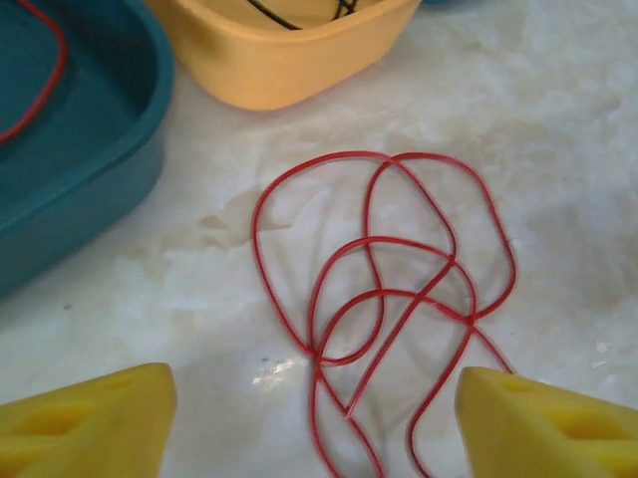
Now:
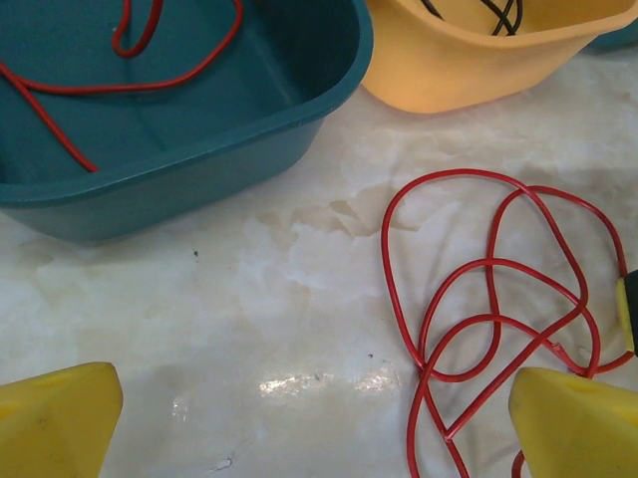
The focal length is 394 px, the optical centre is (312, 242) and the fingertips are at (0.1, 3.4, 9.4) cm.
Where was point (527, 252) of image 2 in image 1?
[402, 220]
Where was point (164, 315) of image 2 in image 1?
[45, 378]
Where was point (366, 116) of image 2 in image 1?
[221, 124]
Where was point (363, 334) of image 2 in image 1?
[253, 341]
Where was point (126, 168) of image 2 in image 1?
out of view
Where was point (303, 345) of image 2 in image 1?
[195, 368]
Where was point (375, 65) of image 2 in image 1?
[212, 74]
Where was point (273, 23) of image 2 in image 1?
[101, 51]
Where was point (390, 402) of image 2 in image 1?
[290, 399]
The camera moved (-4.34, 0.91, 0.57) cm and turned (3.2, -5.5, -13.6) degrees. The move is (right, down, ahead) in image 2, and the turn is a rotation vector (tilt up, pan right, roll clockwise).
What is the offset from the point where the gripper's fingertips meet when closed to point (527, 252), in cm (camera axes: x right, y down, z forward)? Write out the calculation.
Match in image 1: (402, 220)
Lens distortion: small
With the camera's turn undone = (402, 220) rotated by (-3.2, 5.5, 13.6) degrees = (443, 268)
Disparity in x = 443 - 527 = -84 px
Pixels from centre = 443 - 312 = 131 px
Depth = (focal length * move right - pixels from centre * move ahead) / disparity = (394 * (-4.34) - 131 * 0.57) / (-84) = (-1709.96 - 74.67) / (-84) = -1784.63 / (-84) = 21.2 cm
Right of the camera = (x - centre x) * depth / focal length = (527 - 312) * 21.2 / 394 = 11.6 cm
Down from the camera = (y - centre y) * depth / focal length = (252 - 242) * 21.2 / 394 = 0.5 cm
From the fingertips = (right, down, depth) - fingertips = (11.6, 0.5, 21.2) - (0.1, 3.4, 9.4) = (11.5, -2.9, 11.8) cm
Between the fingers? no
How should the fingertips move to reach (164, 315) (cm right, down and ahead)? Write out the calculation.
Match in image 1: (45, 378)
Lens distortion: small
With the camera's turn undone = (45, 378) rotated by (-3.2, 5.5, 13.6) degrees = (68, 334)
Disparity in x = 68 - 164 = -96 px
Pixels from centre = 68 - 312 = -244 px
Depth = (focal length * move right - pixels from centre * move ahead) / disparity = (394 * (-4.34) - (-244) * 0.57) / (-96) = (-1709.96 - (-139.08)) / (-96) = -1570.88 / (-96) = 16.4 cm
Right of the camera = (x - centre x) * depth / focal length = (164 - 312) * 16.4 / 394 = -6.2 cm
Down from the camera = (y - centre y) * depth / focal length = (315 - 242) * 16.4 / 394 = 3.0 cm
From the fingertips = (right, down, depth) - fingertips = (-6.2, 3.0, 16.4) - (0.1, 3.4, 9.4) = (-6.3, -0.4, 7.0) cm
Between the fingers? no
